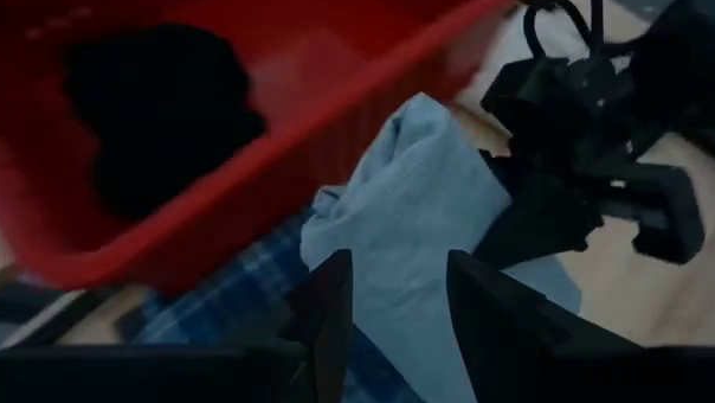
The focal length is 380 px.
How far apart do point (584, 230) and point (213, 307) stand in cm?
33.5

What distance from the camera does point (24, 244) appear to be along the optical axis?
250mm

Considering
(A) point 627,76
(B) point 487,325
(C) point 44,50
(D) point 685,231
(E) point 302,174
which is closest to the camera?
(B) point 487,325

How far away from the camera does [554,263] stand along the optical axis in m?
0.251

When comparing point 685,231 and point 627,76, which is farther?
point 627,76

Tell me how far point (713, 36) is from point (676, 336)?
0.455 m

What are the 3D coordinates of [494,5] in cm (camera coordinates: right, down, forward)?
(12.8, -18.3, 35.3)

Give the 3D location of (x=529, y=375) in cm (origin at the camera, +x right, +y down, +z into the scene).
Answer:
(2.8, 2.8, 6.1)

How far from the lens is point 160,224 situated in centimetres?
26.2

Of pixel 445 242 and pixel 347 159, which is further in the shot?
pixel 347 159

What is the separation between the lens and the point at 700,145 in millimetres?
599

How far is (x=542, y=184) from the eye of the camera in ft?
0.757

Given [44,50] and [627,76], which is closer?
[627,76]

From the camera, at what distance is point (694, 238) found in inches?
7.19

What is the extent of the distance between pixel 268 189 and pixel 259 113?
0.650ft

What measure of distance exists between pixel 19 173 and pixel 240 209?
158 mm

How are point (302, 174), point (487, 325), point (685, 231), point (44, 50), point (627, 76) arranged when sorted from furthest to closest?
point (44, 50), point (302, 174), point (627, 76), point (685, 231), point (487, 325)

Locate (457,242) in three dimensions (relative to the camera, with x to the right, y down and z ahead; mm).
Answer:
(59, 24, 224)

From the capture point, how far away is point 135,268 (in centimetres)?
26.5

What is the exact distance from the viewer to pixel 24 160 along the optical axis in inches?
12.38

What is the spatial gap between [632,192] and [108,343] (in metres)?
0.527

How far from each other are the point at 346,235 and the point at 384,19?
534 millimetres

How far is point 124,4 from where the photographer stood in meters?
0.549
